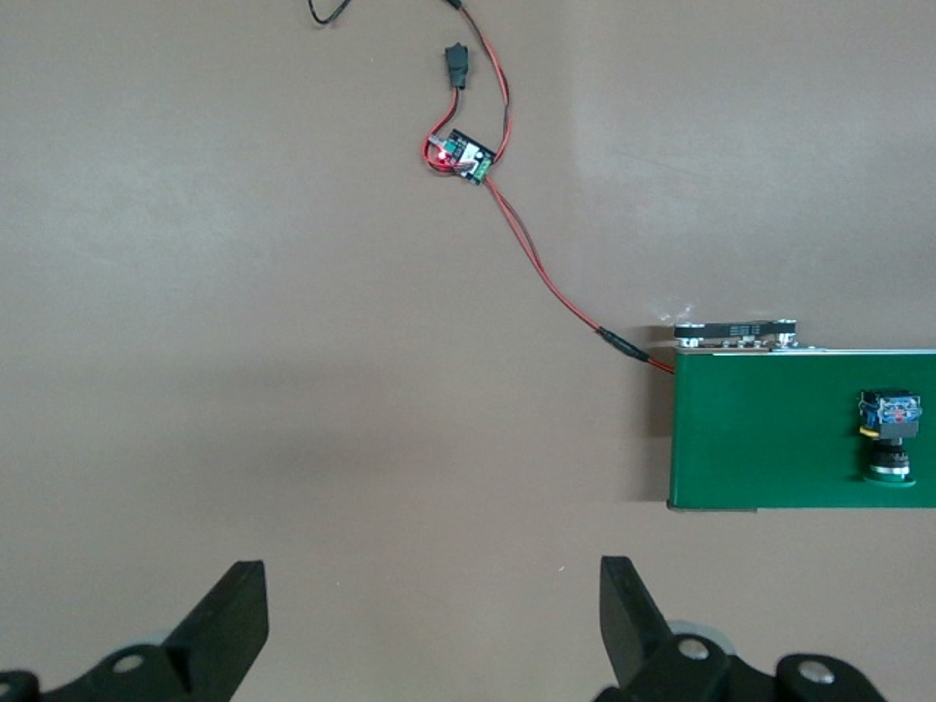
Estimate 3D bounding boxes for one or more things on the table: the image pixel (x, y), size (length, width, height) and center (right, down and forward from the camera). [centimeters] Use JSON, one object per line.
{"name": "small circuit board", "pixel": [778, 332], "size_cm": [12.6, 2.6, 6.7], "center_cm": [25.3, -1.8, 54.3]}

